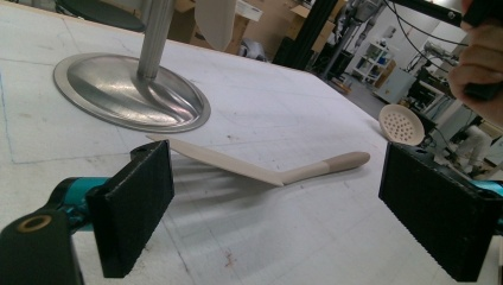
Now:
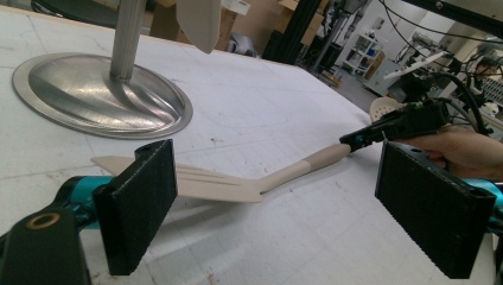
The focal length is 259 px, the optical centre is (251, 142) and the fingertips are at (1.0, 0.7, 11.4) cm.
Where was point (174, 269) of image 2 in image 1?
[197, 247]
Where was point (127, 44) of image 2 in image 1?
[155, 46]
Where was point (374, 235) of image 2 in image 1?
[380, 232]
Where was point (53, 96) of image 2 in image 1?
[89, 92]
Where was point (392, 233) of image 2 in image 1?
[397, 232]
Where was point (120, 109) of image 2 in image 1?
[145, 106]
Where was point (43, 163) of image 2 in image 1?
[82, 149]
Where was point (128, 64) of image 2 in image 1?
[154, 65]
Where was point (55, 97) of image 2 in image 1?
[90, 93]
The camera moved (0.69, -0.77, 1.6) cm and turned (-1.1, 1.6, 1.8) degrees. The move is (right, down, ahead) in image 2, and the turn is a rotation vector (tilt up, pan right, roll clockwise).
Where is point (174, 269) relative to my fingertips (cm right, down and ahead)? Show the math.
Same point in image 1: (197, 247)
Lens distortion: small
Corrected for the turn = (197, 247) rotated by (1.1, -1.6, -1.8) degrees = (193, 244)
Disparity in y = 244 - 269 = -25 px
Pixels from centre = 244 - 142 = 102 px
Depth = (focal length * move down - pixels from centre * move ahead) / disparity = (259 * (-0.77) - 102 * 1.6) / (-25) = (-199.43 - 163.2) / (-25) = -362.63 / (-25) = 14.5 cm
Right of the camera = (x - centre x) * depth / focal length = (174 - 251) * 14.5 / 259 = -4.3 cm
Down from the camera = (y - centre y) * depth / focal length = (269 - 142) * 14.5 / 259 = 7.1 cm
Offset = (right, down, depth) - fingertips = (-4.3, 7.1, 14.5) - (1.0, 0.7, 11.4) = (-5.3, 6.4, 3.1) cm
Between the fingers? no
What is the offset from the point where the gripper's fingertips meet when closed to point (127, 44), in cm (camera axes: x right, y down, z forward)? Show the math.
Same point in image 1: (155, 46)
Lens distortion: small
Corrected for the turn = (155, 46) rotated by (1.1, -1.6, -1.8) degrees = (143, 42)
Disparity in x = 143 - 127 = 16 px
Pixels from centre = 143 - 251 = -108 px
Depth = (focal length * move right - pixels from centre * move ahead) / disparity = (259 * 0.69 - (-108) * 1.6) / 16 = (178.71 - (-172.8)) / 16 = 351.51 / 16 = 22.0 cm
Right of the camera ≈ -10.7 cm
Down from the camera ≈ -8.4 cm
Offset = (right, down, depth) - fingertips = (-10.7, -8.4, 22.0) - (1.0, 0.7, 11.4) = (-11.7, -9.1, 10.6) cm
Between the fingers? no
